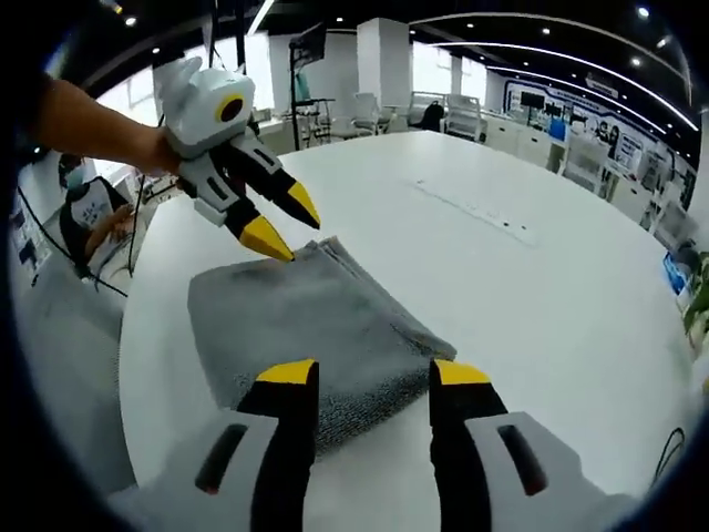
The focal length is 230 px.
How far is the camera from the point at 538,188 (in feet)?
1.557

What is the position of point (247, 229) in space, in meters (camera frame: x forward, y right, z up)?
(0.176, -0.099, 0.024)

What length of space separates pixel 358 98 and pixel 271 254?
3705mm

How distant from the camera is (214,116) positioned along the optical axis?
129 millimetres

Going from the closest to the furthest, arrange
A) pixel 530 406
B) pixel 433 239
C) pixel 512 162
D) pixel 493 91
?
pixel 530 406 < pixel 433 239 < pixel 512 162 < pixel 493 91

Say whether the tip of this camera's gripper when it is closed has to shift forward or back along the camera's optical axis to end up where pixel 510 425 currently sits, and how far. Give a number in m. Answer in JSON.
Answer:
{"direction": "back", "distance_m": 0.080}

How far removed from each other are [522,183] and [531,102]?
5.413 meters

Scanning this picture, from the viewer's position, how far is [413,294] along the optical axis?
0.236 metres

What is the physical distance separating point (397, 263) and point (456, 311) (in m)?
0.092

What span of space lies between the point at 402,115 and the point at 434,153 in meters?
2.708

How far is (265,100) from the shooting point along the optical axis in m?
3.384

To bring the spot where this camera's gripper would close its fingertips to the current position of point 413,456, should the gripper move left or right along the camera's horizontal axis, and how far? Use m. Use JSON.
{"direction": "right", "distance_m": 0.021}

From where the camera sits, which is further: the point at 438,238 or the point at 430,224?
the point at 430,224

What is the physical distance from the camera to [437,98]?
2313 mm

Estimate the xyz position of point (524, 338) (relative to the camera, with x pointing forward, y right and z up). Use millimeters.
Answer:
(182, 154, -78)

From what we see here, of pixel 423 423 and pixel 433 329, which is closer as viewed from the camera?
pixel 423 423

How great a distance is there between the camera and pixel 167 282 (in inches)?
10.09

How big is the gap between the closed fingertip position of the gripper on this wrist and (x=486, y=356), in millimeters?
110

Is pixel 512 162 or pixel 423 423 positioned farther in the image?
pixel 512 162

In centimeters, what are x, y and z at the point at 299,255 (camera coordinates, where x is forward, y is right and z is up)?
(27.3, -8.1, 0.4)

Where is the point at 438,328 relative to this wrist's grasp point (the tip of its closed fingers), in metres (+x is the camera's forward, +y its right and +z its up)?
(0.075, 0.054, -0.009)

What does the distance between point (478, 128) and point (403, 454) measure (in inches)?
114.63

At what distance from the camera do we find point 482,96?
16.656ft

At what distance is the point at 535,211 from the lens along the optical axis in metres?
0.377

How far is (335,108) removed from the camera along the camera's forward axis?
4057 millimetres

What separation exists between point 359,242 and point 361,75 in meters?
4.765

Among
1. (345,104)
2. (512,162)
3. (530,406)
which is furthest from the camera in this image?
(345,104)
